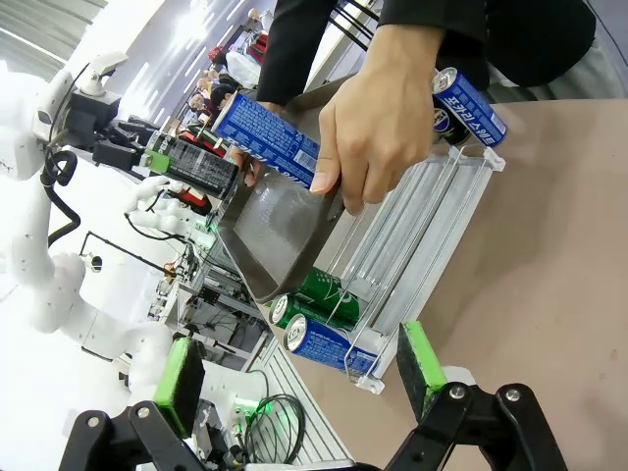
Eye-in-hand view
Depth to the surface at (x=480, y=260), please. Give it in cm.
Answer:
42.8
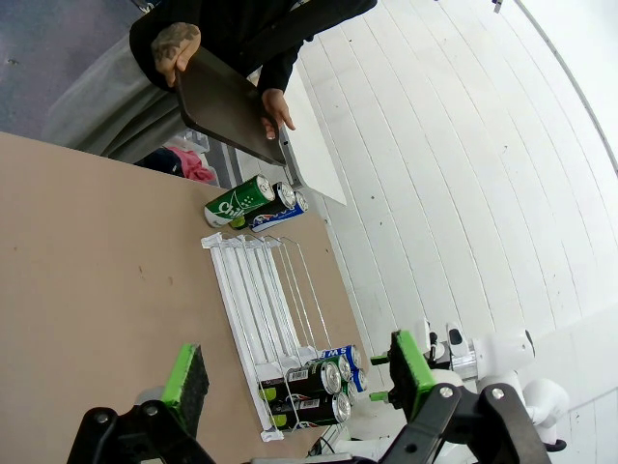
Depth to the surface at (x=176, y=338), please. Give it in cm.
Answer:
46.1
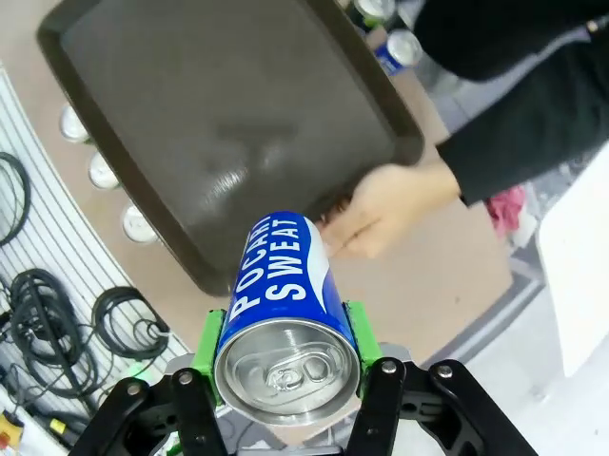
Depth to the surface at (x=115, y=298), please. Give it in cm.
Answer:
65.0
